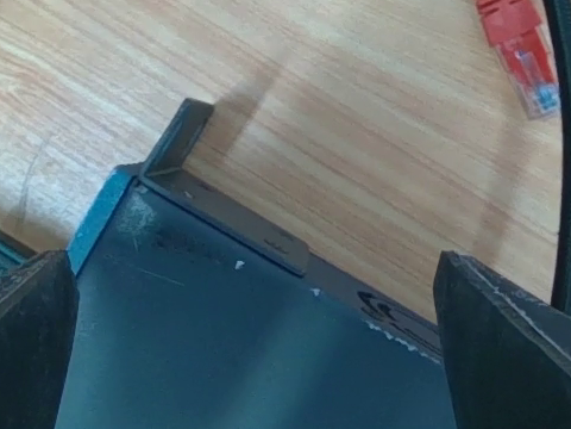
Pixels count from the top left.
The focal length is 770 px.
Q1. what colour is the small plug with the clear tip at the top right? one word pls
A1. Red

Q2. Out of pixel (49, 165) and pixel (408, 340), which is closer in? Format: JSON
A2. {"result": "pixel (408, 340)"}

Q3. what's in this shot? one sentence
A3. A scuffed dark blue-green flat object with a bent black metal strip along its edge lies on a wood-grain surface, with a red plug at the top right and dark gripper fingers at the lower sides.

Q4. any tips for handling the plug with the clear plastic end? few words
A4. Grip the body gently, avoid crushing the clear end.

